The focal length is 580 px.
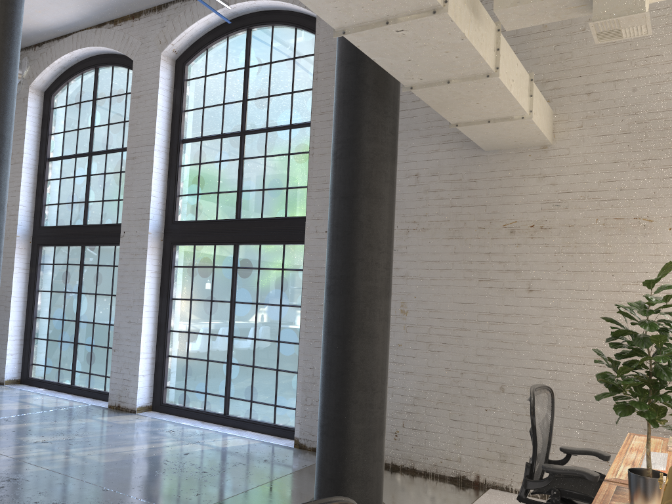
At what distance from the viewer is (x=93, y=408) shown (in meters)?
7.63

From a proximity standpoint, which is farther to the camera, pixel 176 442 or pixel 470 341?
pixel 176 442

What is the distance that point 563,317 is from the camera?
488 centimetres

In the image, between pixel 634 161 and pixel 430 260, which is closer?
pixel 634 161

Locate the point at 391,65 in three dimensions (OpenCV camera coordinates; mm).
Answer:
(333, -1177, 3499)

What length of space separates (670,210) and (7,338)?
910cm

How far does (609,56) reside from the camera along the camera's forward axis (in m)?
4.85

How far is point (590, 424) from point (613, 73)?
2.90m

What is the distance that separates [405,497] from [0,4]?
4.30m

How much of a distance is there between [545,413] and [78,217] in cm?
756

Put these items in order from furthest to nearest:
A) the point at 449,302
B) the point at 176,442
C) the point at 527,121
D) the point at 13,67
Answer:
the point at 176,442 > the point at 449,302 > the point at 527,121 > the point at 13,67

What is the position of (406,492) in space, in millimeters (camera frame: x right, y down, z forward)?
(591, 1939, 4872)

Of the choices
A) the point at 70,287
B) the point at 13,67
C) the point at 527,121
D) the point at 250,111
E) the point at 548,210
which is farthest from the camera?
the point at 70,287

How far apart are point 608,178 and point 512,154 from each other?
2.73 ft

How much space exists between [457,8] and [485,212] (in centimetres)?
260

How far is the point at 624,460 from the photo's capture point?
332 centimetres

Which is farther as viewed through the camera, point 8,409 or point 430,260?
point 8,409

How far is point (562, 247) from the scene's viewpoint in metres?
4.93

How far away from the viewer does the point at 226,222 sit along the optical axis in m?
7.25

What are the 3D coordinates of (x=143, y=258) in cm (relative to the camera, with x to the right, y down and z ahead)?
(-252, -4, 761)

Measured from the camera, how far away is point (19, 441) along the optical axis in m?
5.87

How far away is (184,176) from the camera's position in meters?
7.80

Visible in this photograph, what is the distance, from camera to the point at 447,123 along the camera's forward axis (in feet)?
18.2
